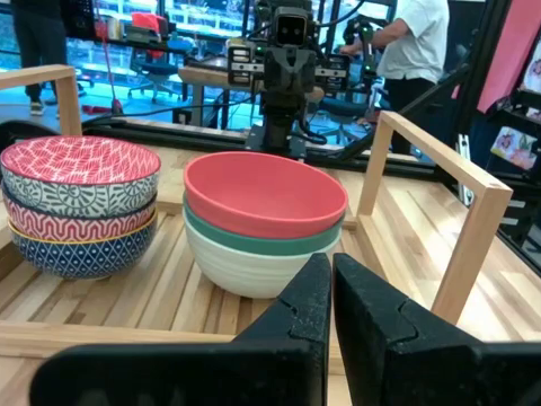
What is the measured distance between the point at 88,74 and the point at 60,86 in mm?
4751

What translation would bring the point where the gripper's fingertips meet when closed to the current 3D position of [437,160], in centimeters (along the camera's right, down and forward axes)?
(11.8, -5.5, 18.0)

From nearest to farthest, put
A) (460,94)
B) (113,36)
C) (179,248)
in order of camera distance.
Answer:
(179,248), (460,94), (113,36)

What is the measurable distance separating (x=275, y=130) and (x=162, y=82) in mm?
4260

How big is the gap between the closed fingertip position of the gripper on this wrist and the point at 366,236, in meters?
0.368

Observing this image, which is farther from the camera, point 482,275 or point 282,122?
point 282,122

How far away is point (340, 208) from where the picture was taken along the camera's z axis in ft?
1.003

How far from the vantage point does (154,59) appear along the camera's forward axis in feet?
14.993

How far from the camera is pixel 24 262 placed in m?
0.371

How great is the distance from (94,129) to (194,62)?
1711 millimetres

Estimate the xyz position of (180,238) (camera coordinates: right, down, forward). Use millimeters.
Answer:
(-106, 43, 445)

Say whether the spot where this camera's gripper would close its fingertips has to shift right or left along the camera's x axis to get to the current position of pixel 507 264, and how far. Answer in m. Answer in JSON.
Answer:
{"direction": "right", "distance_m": 0.313}

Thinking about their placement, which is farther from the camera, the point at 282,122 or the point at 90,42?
the point at 90,42

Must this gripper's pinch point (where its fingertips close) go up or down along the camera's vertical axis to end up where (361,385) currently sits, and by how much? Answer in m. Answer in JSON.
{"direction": "down", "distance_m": 0.018}

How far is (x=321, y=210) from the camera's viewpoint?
354 mm

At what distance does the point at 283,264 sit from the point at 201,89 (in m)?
2.055

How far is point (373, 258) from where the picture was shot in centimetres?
42.2

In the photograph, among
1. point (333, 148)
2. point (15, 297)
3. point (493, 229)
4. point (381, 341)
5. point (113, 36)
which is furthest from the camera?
point (113, 36)

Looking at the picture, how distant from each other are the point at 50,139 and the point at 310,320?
0.375 m

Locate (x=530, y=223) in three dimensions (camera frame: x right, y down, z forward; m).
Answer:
(0.601, 0.048, 0.794)

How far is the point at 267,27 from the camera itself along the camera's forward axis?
22.62 inches

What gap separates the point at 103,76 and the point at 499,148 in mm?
4510

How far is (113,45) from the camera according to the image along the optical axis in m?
4.357

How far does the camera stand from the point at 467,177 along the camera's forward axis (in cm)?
24.6

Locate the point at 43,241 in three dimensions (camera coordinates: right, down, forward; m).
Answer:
(-0.179, 0.031, 0.301)

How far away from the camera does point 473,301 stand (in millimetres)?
394

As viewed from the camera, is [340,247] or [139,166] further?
[340,247]
